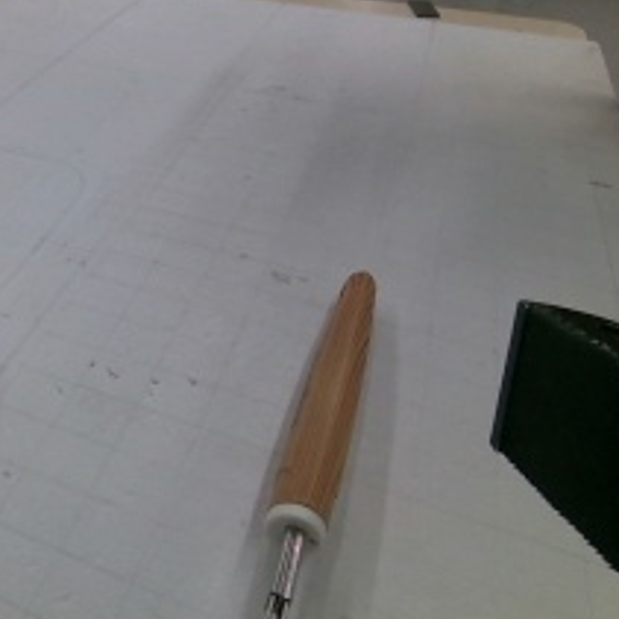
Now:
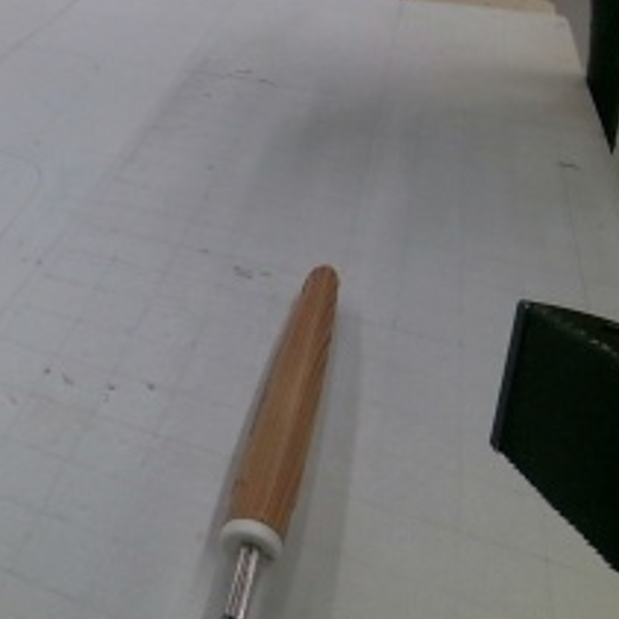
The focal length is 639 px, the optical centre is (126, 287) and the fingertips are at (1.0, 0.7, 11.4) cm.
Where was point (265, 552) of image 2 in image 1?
[310, 537]
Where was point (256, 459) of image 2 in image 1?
[300, 449]
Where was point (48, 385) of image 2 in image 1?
[94, 378]
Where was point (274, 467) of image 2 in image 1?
[318, 457]
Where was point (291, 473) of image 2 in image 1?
[334, 464]
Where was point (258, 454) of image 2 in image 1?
[302, 445]
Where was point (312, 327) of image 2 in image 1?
[351, 330]
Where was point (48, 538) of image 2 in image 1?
[96, 520]
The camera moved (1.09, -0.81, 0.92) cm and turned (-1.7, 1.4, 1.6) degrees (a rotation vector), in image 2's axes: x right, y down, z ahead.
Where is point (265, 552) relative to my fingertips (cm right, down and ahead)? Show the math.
Same point in image 1: (310, 537)
Lens distortion: small
Without the rotation = (310, 537) rotated by (1.7, -1.4, -1.6) degrees = (298, 509)
Parallax in y = 509 - 552 = -43 px
Pixels from centre = 509 - 287 = 222 px
Depth = (focal length * move down - pixels from centre * move ahead) / parallax = (639 * (-0.81) - 222 * 0.92) / (-43) = (-517.59 - 204.24) / (-43) = -721.83 / (-43) = 16.8 cm
Right of the camera = (x - centre x) * depth / focal length = (265 - 126) * 16.8 / 639 = 3.7 cm
Down from the camera = (y - centre y) * depth / focal length = (552 - 287) * 16.8 / 639 = 7.0 cm
Offset = (right, down, depth) - fingertips = (3.7, 7.0, 16.8) - (1.0, 0.7, 11.4) = (2.7, 6.3, 5.4) cm
Would closing now pinch that exact spot? no
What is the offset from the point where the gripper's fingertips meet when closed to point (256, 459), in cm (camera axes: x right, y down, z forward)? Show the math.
Same point in image 1: (300, 449)
Lens distortion: small
Without the rotation = (300, 449) rotated by (1.7, -1.4, -1.6) degrees = (286, 423)
Parallax in y = 423 - 459 = -36 px
Pixels from centre = 423 - 287 = 136 px
Depth = (focal length * move down - pixels from centre * move ahead) / parallax = (639 * (-0.81) - 136 * 0.92) / (-36) = (-517.59 - 125.12) / (-36) = -642.71 / (-36) = 17.9 cm
Right of the camera = (x - centre x) * depth / focal length = (256 - 126) * 17.9 / 639 = 3.6 cm
Down from the camera = (y - centre y) * depth / focal length = (459 - 287) * 17.9 / 639 = 4.8 cm
Offset = (right, down, depth) - fingertips = (3.6, 4.8, 17.9) - (1.0, 0.7, 11.4) = (2.6, 4.1, 6.5) cm
Would closing now pinch that exact spot? no
